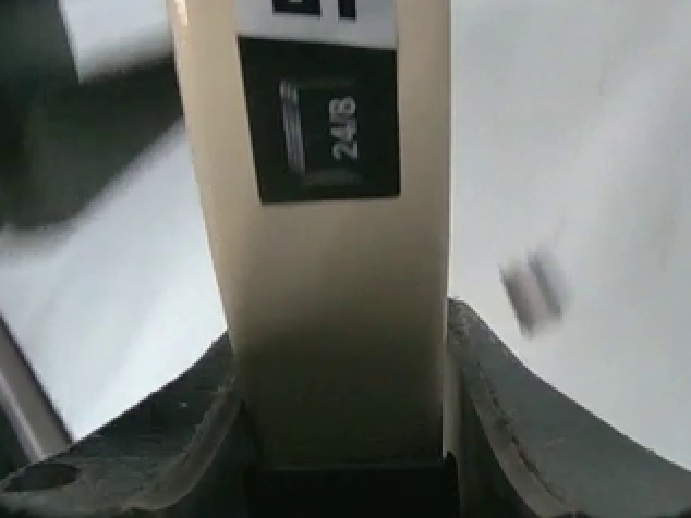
- the surface at [240, 358] z-depth (inches): 3.9
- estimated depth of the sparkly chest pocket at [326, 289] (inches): not found
- the surface at [243, 277] to the stapler at [314, 175] straight line (inches): 0.6
- the surface at [587, 155] camera depth (inches): 12.1
